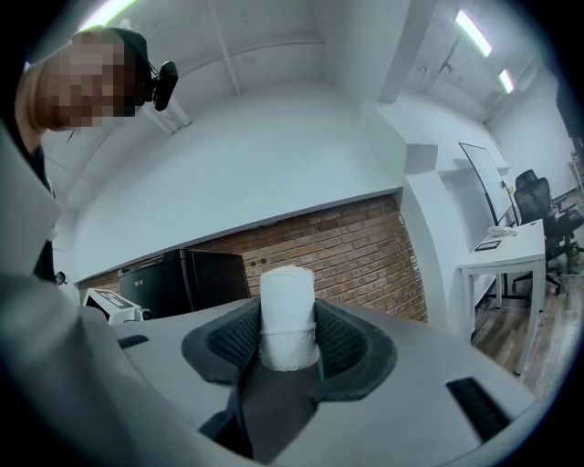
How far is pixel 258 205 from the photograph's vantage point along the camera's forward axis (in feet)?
2.673

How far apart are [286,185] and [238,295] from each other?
2.166 feet

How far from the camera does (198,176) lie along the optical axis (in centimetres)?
90.4

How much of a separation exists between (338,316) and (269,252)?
0.830 metres

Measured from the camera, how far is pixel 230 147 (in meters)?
0.952

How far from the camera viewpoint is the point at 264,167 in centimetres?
87.9

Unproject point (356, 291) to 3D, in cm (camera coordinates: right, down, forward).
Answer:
(42.5, 38.8, 78.9)

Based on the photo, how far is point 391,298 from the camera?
0.754 m

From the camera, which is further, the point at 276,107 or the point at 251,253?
the point at 276,107

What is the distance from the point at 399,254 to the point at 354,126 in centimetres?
109.7

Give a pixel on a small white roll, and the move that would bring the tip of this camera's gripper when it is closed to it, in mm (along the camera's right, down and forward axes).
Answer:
(288, 315), offset (6, 8, -15)

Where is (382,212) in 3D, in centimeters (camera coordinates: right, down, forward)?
(68.4, -13.7, 89.8)

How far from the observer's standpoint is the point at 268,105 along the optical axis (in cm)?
107.1

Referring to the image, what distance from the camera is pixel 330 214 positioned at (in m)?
0.917

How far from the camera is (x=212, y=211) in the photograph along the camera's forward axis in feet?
2.713

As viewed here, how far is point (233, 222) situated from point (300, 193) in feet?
1.457

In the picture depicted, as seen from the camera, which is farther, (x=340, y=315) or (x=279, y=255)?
(x=279, y=255)

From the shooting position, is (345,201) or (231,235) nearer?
(345,201)
